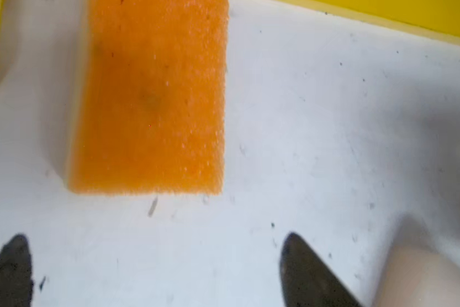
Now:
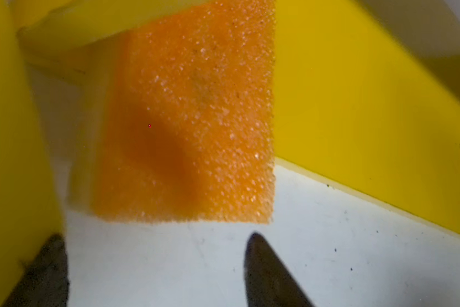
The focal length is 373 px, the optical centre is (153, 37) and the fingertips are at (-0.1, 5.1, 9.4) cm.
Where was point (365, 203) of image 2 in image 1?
[379, 28]
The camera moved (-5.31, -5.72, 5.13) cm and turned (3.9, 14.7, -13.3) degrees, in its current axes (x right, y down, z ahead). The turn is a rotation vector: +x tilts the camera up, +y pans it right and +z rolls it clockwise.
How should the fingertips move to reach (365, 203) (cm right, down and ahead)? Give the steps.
In image 1: (379, 28)
Lens distortion: small, but non-square pixels can throw off triangulation
Depth ≈ 23.3 cm
Right of the camera ≈ 13.3 cm
Down from the camera ≈ 9.7 cm
From the fingertips = (right, down, depth) - fingertips = (13.3, 9.7, 23.3) - (-0.1, 5.1, 9.4) = (13.4, 4.6, 13.9) cm
Is that point where the fingertips would close? no
